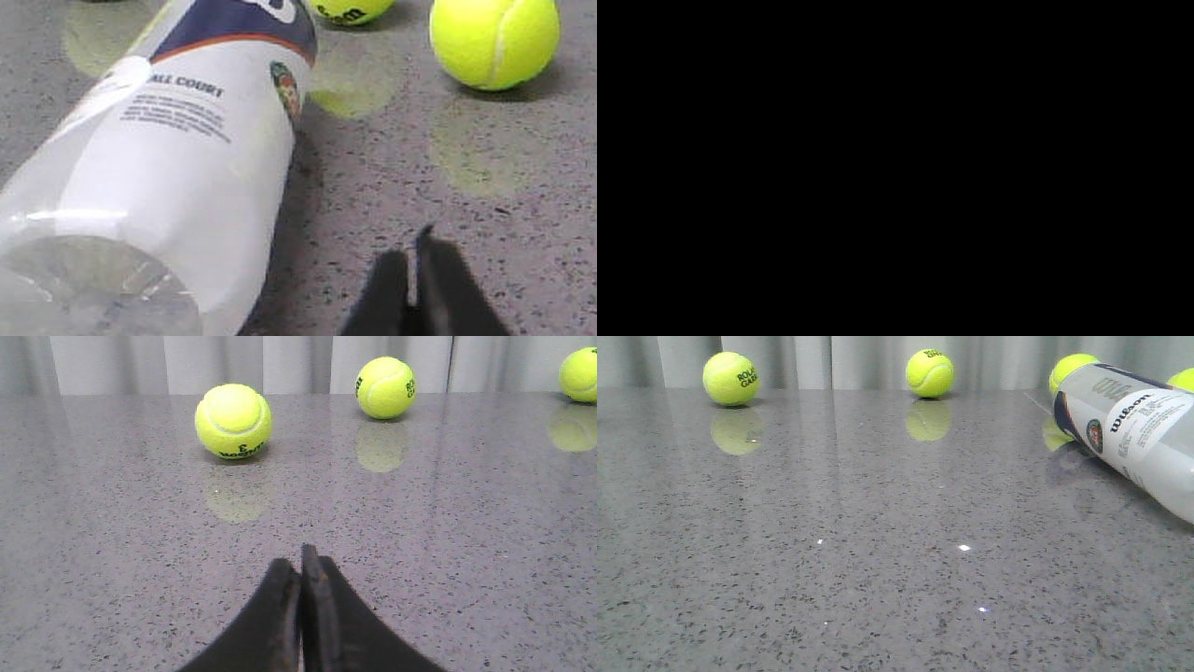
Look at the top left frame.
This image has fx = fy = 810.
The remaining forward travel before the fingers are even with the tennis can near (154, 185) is 8.3 centimeters.
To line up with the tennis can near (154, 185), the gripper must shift left.
